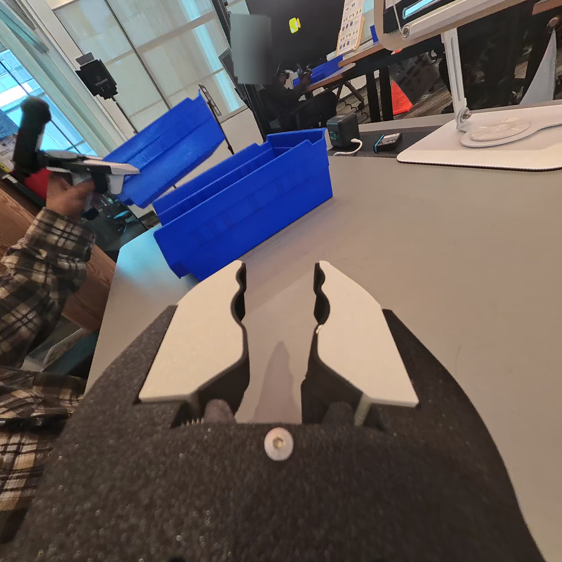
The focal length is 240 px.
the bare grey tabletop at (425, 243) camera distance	244 millimetres
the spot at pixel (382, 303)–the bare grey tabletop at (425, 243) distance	89 millimetres
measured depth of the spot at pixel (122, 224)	2540 millimetres
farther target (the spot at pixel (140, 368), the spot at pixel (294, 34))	the spot at pixel (294, 34)
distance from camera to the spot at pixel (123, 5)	3476 millimetres
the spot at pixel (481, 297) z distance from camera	181 millimetres
